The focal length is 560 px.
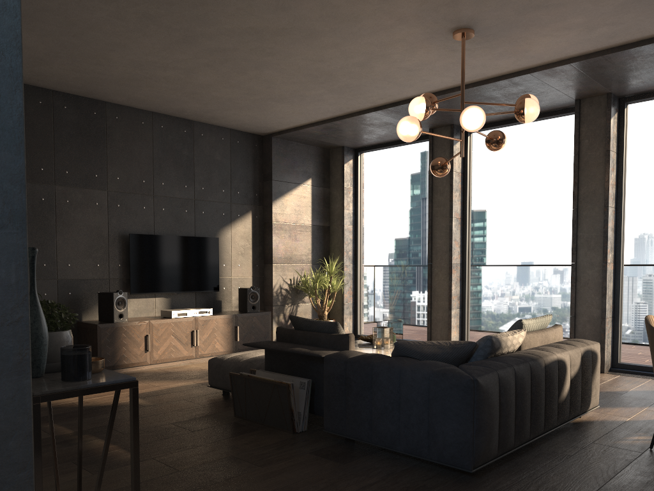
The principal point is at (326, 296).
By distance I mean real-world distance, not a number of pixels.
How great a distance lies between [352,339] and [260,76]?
3.14 metres

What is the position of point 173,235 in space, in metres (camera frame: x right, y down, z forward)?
(-1.92, -0.77, 7.07)

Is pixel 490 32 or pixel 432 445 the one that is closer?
pixel 432 445

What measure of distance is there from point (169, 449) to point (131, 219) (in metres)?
3.92

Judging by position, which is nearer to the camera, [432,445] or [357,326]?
[432,445]

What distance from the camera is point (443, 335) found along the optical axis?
7569mm

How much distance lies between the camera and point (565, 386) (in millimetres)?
3810

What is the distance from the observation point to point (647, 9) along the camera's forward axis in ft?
13.7

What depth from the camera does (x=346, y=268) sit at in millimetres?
8764

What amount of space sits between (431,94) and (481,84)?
123 cm

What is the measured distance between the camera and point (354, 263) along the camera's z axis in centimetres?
890

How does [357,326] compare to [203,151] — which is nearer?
[203,151]

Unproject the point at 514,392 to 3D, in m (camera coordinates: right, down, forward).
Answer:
(1.09, 0.55, 3.27)

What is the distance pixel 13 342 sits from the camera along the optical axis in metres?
1.36

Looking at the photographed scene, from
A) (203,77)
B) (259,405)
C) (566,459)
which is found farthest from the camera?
(203,77)

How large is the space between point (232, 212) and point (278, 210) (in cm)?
69

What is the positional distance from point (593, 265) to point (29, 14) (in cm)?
582

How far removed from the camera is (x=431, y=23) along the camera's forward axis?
442cm

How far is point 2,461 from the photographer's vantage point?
1.35 meters

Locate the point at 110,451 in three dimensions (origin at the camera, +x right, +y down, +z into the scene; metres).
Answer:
(-1.36, 0.97, 3.55)

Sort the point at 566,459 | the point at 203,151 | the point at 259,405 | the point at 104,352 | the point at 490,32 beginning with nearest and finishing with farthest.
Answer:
the point at 566,459, the point at 259,405, the point at 490,32, the point at 104,352, the point at 203,151

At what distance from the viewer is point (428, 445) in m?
3.17

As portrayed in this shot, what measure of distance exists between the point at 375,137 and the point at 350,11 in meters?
3.87
